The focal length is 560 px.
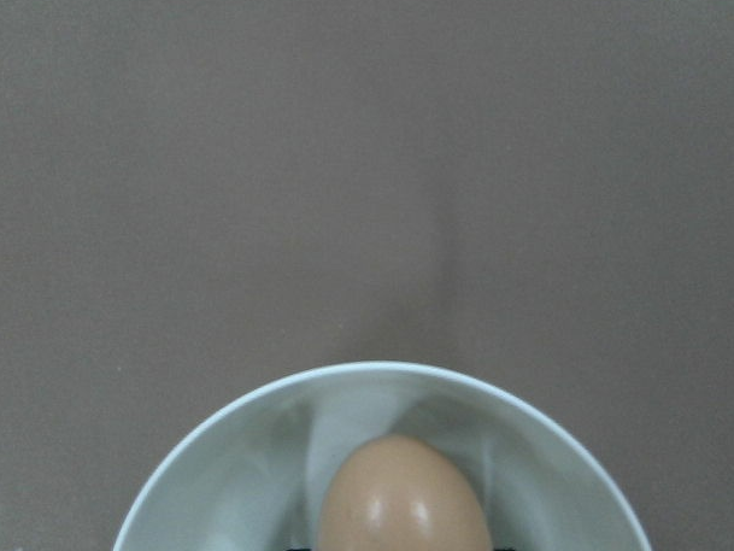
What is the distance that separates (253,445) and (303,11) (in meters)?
0.13

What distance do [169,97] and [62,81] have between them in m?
0.04

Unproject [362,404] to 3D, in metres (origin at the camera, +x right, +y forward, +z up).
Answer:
(-0.001, 0.158, -0.036)

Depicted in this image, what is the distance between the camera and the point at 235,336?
170 millimetres

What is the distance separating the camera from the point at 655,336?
6.56 inches

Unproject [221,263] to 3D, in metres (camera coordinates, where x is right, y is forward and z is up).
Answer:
(-0.045, 0.171, 0.004)

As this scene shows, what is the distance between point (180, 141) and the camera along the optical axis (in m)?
0.17

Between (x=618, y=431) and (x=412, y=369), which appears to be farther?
(x=618, y=431)

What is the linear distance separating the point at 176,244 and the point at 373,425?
0.264 feet

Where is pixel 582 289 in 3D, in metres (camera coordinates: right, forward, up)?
(0.064, 0.167, -0.004)

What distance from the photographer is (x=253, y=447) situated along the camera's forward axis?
0.15 metres

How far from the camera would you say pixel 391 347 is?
0.554 ft

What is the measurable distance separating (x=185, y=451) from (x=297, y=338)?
5.3cm

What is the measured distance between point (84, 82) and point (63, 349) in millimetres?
83

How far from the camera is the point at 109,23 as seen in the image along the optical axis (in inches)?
6.83

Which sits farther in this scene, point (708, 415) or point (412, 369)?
point (708, 415)

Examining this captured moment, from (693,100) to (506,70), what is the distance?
56 millimetres

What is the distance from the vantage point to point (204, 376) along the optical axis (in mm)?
170

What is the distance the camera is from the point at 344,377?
137 millimetres

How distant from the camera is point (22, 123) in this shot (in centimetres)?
17.4

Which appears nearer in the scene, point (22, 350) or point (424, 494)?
point (424, 494)
